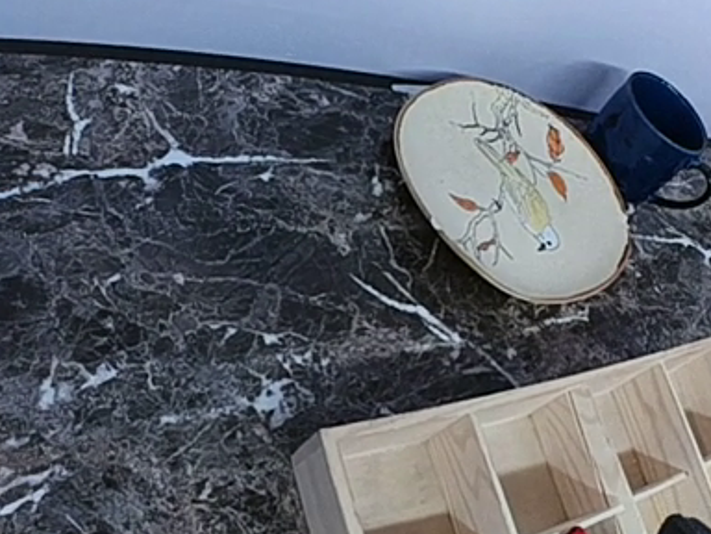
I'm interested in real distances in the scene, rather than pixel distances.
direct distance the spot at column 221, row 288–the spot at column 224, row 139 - 0.109 m
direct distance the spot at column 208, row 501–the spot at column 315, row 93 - 0.296 m
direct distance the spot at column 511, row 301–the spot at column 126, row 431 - 0.260 m
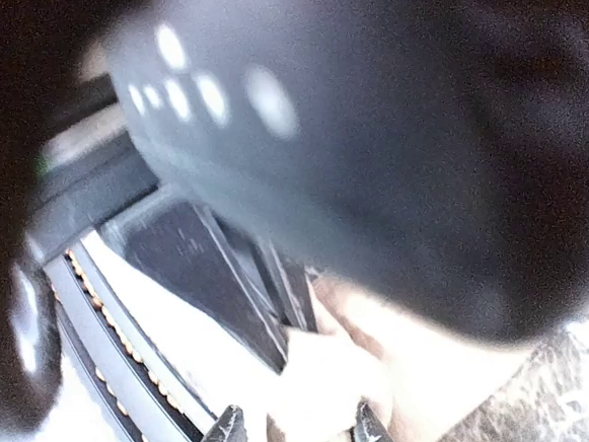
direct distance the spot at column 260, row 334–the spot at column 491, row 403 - 0.083 m
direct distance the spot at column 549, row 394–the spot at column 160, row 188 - 0.134 m
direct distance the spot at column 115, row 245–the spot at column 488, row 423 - 0.125 m
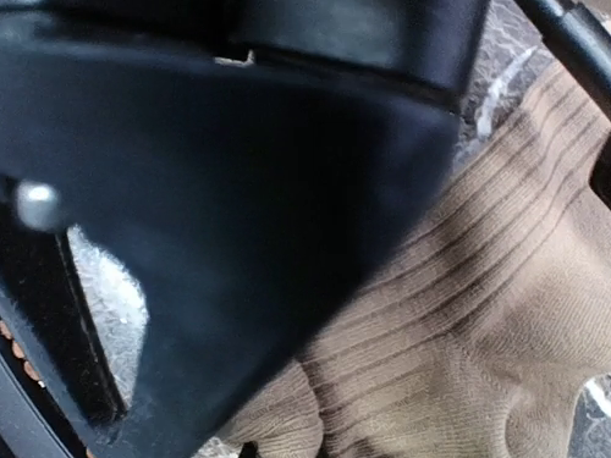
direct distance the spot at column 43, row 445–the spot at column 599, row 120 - 0.209 m
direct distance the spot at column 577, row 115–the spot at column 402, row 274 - 0.082 m
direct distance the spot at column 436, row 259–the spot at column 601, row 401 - 0.076 m
